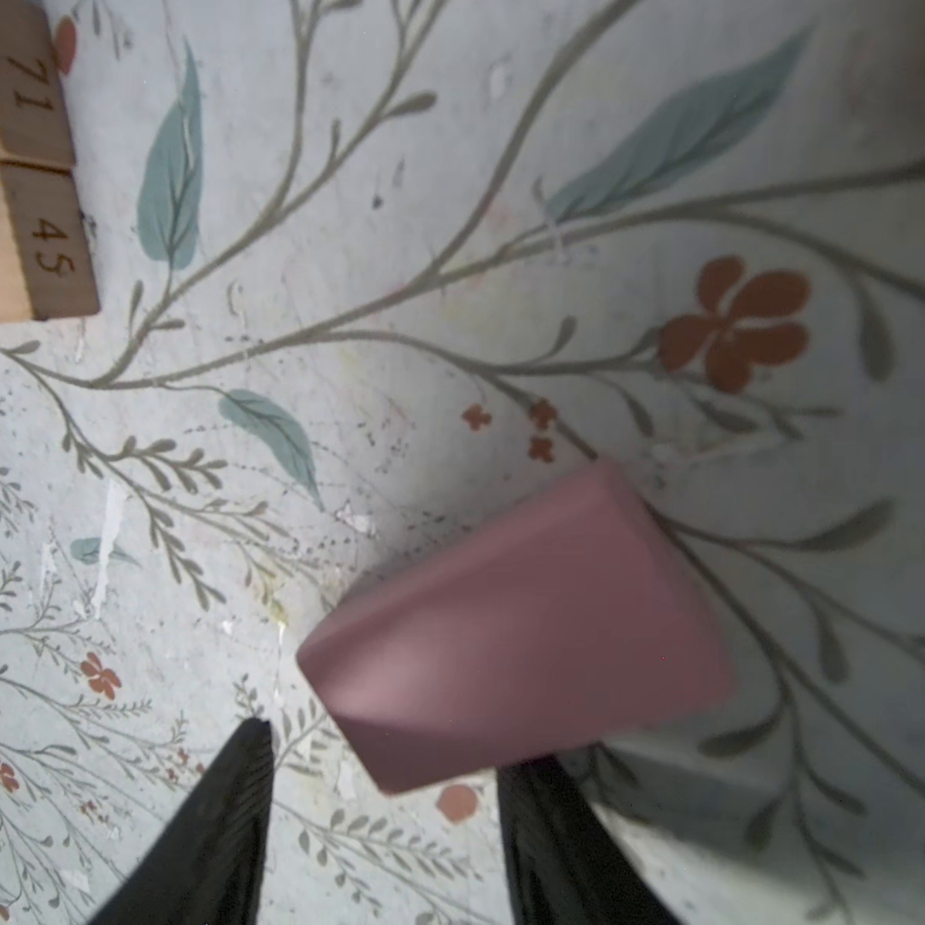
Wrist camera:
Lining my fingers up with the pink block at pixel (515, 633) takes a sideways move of 1.9cm right.
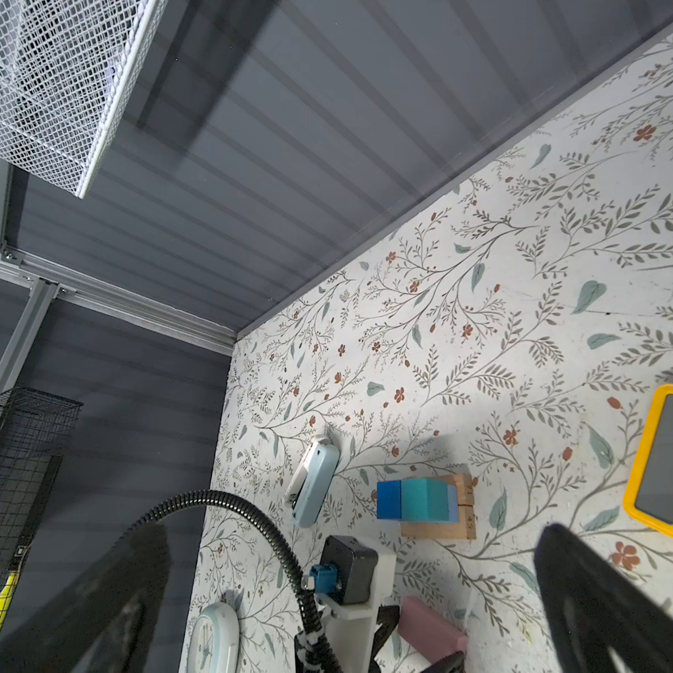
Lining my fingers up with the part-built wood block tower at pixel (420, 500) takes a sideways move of 5.9cm right.
